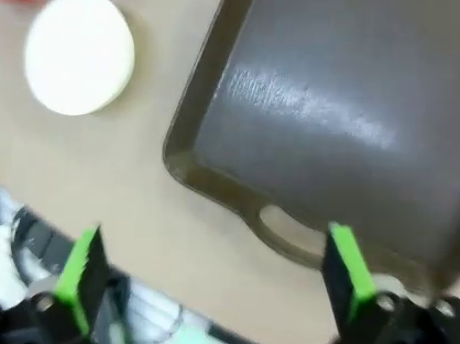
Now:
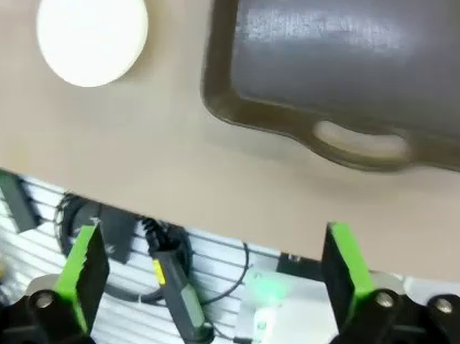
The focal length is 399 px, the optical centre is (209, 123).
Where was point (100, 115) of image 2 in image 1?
[68, 142]
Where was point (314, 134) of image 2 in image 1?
[260, 216]
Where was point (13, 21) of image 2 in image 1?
[13, 28]
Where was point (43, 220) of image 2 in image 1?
[2, 221]
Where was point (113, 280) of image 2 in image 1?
hidden
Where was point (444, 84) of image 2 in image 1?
[405, 195]
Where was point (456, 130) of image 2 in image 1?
[407, 243]
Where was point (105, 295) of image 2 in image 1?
hidden
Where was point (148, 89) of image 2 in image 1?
[117, 130]
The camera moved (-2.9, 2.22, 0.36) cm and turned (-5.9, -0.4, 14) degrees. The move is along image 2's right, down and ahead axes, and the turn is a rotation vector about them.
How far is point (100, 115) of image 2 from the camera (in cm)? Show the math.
In image 1: (68, 142)
Lens distortion: too large to triangulate
Depth by eye: about 41.0 cm
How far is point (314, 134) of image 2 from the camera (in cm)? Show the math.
In image 1: (260, 216)
Lens distortion: small
Without the rotation = (260, 216) rotated by (5.9, 0.4, -14) degrees = (278, 159)
Parallax in x = 278 - 314 = -36 px
Pixels from centre = 278 - 209 = 69 px
Depth = (focal length * move right - pixels from centre * move ahead) / parallax = (399 * (-2.9) - 69 * 0.36) / (-36) = (-1157.1 - 24.84) / (-36) = -1181.94 / (-36) = 32.8 cm
